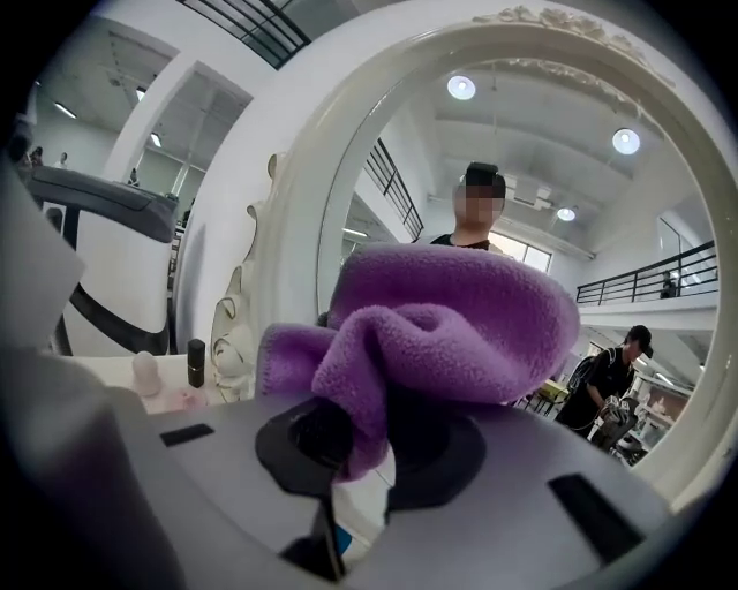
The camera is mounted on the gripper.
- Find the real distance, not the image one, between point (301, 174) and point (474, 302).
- Close to 144 mm.
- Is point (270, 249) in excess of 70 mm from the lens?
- Yes
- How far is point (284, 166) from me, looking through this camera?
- Somewhere near 122 mm.
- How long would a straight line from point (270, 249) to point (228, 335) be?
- Somewhere around 114 mm.
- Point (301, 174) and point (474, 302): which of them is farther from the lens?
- The farther one is point (301, 174).
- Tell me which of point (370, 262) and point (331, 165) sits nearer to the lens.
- Looks like point (370, 262).
